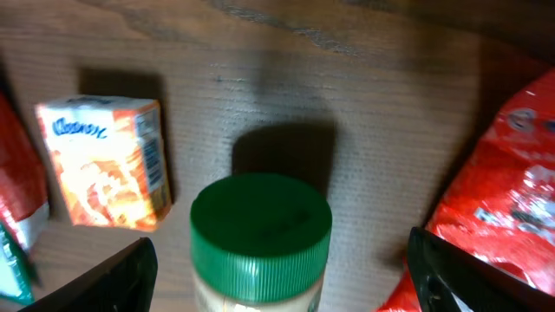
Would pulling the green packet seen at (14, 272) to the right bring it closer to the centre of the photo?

yes

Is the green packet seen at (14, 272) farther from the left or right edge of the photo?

right

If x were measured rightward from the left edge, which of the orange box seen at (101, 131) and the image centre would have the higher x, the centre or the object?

the centre

